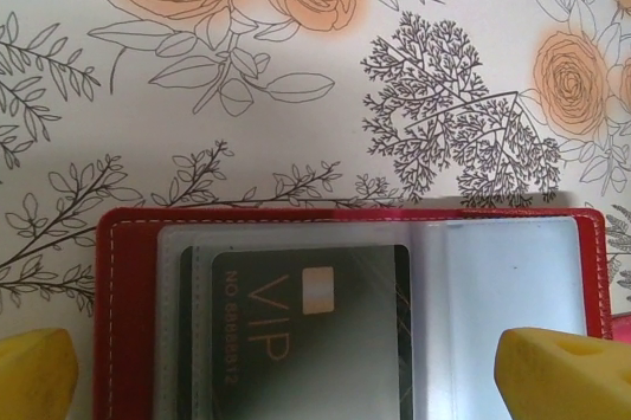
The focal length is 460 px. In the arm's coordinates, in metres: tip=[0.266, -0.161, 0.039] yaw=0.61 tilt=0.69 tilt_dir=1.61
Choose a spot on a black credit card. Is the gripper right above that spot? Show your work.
Black credit card: pixel (302, 355)
Going straight down, the gripper lands at: (295, 342)
Error right in the picture ≈ 0.002 m
Error up in the picture ≈ -0.004 m
Picture right, in the arm's axes = (cos(yaw), sin(yaw)) = (cos(0.61), sin(0.61)) = (0.820, 0.573)
Picture up, in the arm's axes = (-sin(yaw), cos(yaw)) = (-0.573, 0.820)
Move = error right × picture right + error up × picture up = 0.002 × (0.820, 0.573) + (-0.004) × (-0.573, 0.820) = (0.004, -0.002) m
Goal = tip + move = (0.266, -0.161) + (0.004, -0.002) = (0.270, -0.163) m
Length of the move = √(0.004² + (-0.002)²) = 0.004 m
Lined up (within 0.02 m)? 0.004 < 0.02, so yes
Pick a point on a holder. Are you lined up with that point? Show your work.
Holder: pixel (130, 343)
Going straight down, the gripper lands at: (295, 342)
Error right in the picture ≈ -0.032 m
Error up in the picture ≈ 0.000 m
Picture right, in the arm's axes = (cos(yaw), sin(yaw)) = (cos(0.61), sin(0.61)) = (0.820, 0.573)
Picture up, in the arm's axes = (-sin(yaw), cos(yaw)) = (-0.573, 0.820)
Move = error right × picture right + error up × picture up = -0.032 × (0.820, 0.573) + 0.000 × (-0.573, 0.820) = (-0.026, -0.018) m
Goal = tip + move = (0.266, -0.161) + (-0.026, -0.018) = (0.240, -0.179) m
Length of the move = √((-0.026)² + (-0.018)²) = 0.032 m
Lined up (within 0.02 m)? 0.032 ≥ 0.02, so no
